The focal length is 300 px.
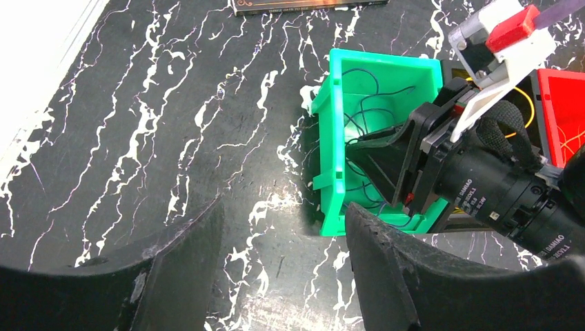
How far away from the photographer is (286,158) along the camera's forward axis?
344 millimetres

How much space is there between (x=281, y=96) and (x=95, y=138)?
20.8 centimetres

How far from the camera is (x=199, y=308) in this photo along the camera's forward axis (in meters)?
0.11

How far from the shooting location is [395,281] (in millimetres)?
79

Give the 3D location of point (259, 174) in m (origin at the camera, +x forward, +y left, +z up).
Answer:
(0.336, 0.031, -0.006)

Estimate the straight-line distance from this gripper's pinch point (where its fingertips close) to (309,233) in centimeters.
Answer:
19.4

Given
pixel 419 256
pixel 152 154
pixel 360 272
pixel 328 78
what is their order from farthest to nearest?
pixel 152 154 → pixel 328 78 → pixel 360 272 → pixel 419 256

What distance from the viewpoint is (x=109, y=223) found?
30.2cm

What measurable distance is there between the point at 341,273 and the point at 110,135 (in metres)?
0.29

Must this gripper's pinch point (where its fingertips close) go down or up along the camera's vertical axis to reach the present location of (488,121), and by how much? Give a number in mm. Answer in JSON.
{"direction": "up", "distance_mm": 51}

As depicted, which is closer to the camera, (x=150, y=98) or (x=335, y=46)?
(x=150, y=98)

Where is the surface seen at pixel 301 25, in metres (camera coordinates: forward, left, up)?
(0.377, -0.019, 0.182)

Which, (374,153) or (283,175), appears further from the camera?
(283,175)

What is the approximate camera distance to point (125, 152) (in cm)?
31.6

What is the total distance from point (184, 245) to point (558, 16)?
0.712 ft

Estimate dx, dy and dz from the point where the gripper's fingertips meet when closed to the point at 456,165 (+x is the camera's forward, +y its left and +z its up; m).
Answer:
(0.059, -0.121, 0.019)

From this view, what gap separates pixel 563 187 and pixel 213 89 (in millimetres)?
317

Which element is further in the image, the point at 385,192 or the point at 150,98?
the point at 150,98

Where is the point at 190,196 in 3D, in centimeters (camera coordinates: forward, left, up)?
(31.9, 10.4, -3.0)

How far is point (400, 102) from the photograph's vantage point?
361mm

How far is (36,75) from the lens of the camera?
31.1cm

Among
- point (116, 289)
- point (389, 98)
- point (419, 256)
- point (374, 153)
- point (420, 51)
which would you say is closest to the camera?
point (116, 289)

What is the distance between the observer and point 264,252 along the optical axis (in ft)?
1.06

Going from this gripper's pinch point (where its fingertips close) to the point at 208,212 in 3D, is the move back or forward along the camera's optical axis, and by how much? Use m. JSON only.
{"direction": "back", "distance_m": 0.028}

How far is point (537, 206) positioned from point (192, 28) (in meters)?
0.37

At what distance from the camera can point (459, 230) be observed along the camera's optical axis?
0.33 metres
